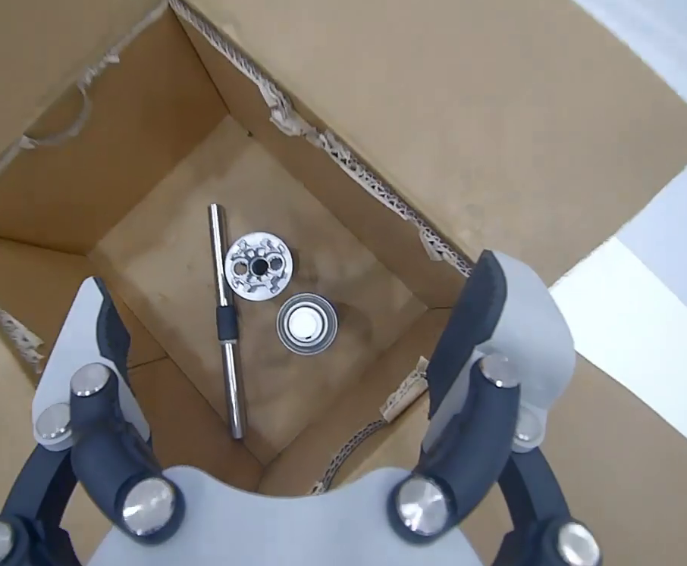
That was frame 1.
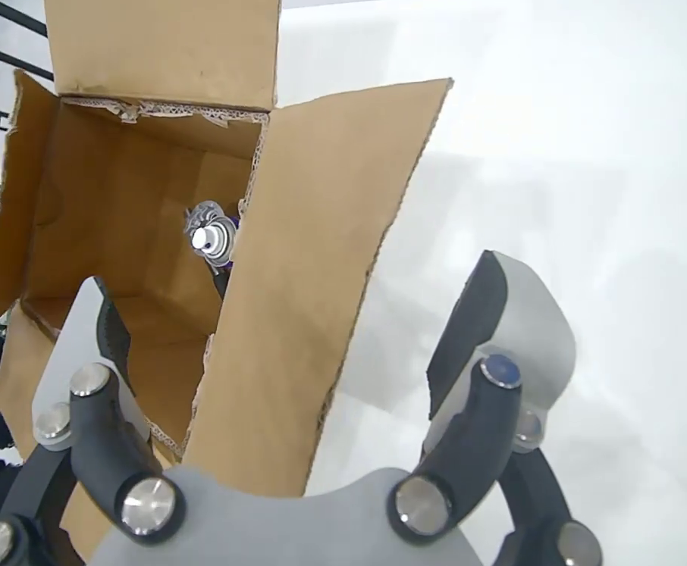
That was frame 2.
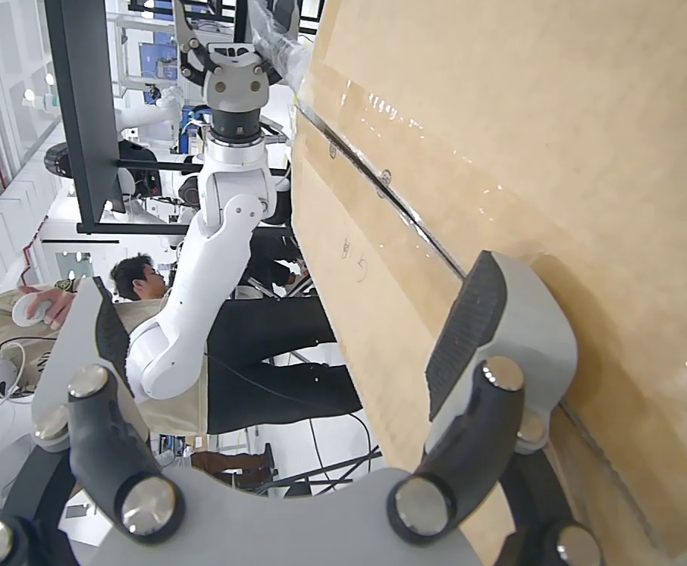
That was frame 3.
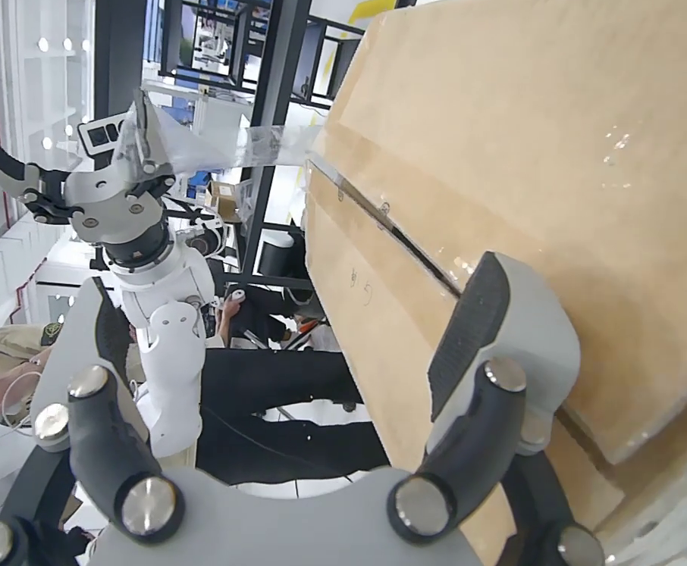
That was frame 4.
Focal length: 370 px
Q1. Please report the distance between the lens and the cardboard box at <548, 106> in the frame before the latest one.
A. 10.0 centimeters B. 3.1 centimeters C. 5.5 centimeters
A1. A

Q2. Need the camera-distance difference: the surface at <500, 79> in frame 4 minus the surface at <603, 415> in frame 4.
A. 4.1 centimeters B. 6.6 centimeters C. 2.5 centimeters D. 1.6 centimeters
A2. B

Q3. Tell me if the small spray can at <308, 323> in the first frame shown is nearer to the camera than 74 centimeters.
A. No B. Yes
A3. B

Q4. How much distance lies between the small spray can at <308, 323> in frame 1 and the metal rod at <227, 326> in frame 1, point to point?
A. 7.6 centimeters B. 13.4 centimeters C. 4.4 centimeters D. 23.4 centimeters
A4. A

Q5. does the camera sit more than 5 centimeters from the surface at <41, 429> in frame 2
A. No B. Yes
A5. B

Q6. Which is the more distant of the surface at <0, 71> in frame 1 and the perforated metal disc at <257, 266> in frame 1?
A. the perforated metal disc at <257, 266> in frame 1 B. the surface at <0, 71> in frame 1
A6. A

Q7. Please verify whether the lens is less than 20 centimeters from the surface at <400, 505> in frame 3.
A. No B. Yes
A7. B

